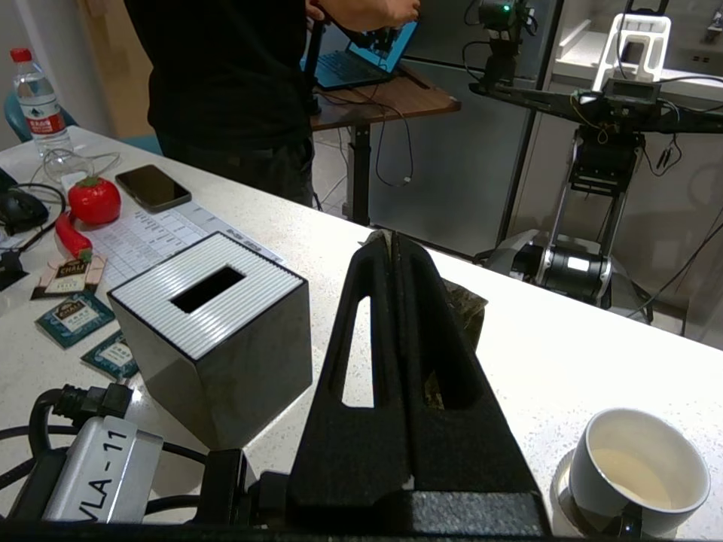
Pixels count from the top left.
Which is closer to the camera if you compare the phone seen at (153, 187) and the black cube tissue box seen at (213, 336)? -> The black cube tissue box.
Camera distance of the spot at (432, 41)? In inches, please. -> Around 62.8in.
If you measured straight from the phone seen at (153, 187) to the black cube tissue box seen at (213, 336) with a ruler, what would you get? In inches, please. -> Around 23.8in.
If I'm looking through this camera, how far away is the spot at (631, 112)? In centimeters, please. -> Around 116.2cm.
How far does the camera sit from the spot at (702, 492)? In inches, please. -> Around 14.1in.
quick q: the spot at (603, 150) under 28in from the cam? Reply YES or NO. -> NO.
